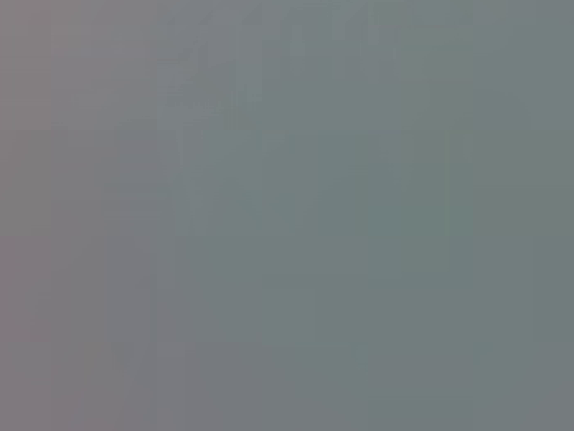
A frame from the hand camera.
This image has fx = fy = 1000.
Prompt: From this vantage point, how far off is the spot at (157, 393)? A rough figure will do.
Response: 36 centimeters

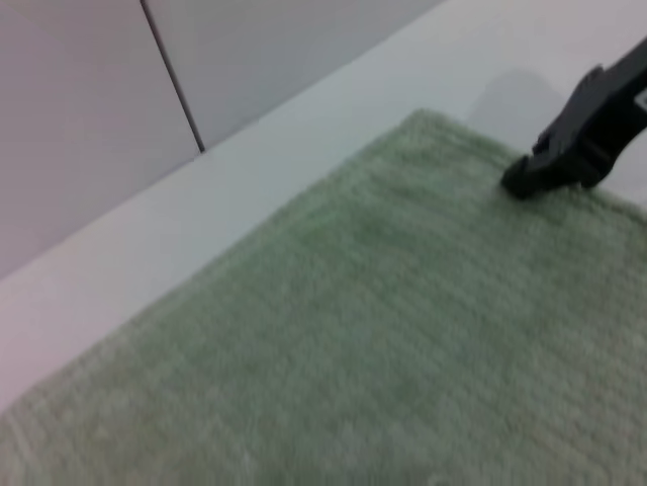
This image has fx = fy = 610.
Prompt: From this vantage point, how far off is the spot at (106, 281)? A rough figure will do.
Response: 40 centimeters

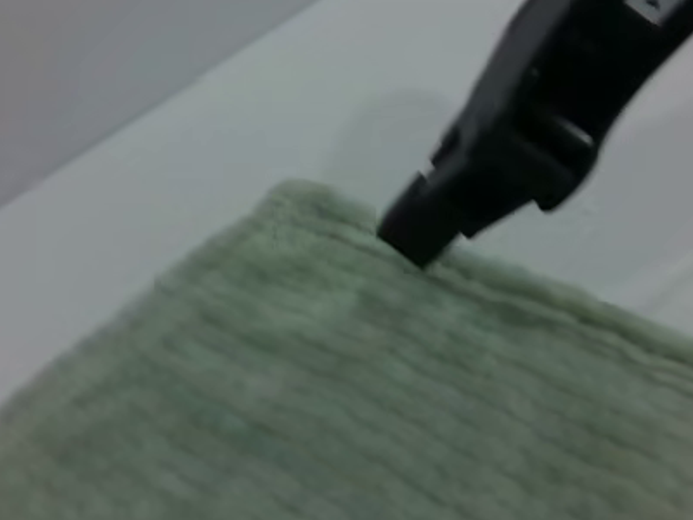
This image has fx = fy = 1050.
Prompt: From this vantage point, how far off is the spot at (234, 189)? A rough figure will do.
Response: 42 centimeters

